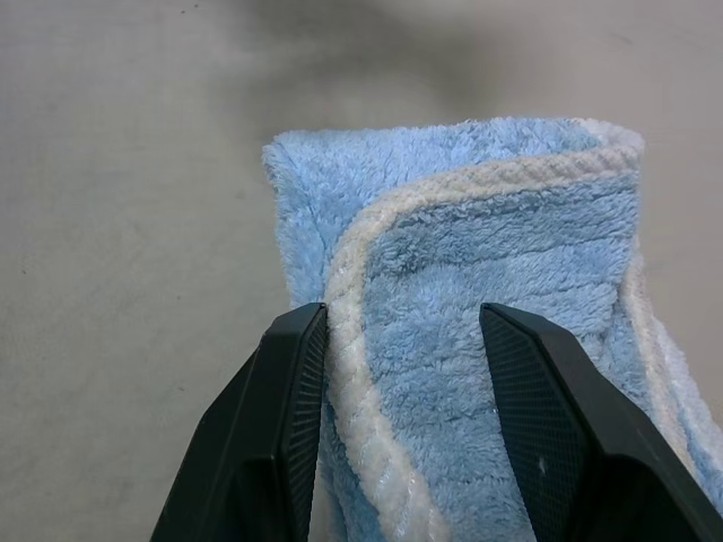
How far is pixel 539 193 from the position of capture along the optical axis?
10.3 centimetres

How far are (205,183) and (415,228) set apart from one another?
0.232ft

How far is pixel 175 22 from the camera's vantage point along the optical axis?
161mm

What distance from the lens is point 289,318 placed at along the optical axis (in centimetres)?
8.7

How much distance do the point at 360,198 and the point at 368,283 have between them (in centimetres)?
2.4

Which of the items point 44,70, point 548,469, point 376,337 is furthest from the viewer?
point 44,70

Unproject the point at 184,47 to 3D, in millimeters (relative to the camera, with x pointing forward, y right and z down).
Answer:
(157, -61, -79)

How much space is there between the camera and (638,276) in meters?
0.117

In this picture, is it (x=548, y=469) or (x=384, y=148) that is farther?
(x=384, y=148)

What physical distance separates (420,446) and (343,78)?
136 millimetres

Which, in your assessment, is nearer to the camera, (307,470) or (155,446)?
(307,470)

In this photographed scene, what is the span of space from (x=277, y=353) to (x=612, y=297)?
0.283ft

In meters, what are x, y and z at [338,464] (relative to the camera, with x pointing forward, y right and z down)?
(0.090, -0.004, 0.040)

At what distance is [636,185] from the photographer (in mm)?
109

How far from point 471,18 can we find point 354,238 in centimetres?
16.4

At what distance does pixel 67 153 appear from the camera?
0.424 feet

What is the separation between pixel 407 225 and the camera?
9.8 centimetres

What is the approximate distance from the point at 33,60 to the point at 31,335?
0.301ft

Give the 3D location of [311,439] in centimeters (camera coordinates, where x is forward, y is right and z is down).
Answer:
(7.4, -0.8, 2.9)

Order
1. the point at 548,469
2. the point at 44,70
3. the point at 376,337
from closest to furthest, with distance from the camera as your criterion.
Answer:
the point at 548,469 < the point at 376,337 < the point at 44,70

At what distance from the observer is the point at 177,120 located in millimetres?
143

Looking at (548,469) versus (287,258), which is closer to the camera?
(548,469)

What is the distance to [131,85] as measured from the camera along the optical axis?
0.145m
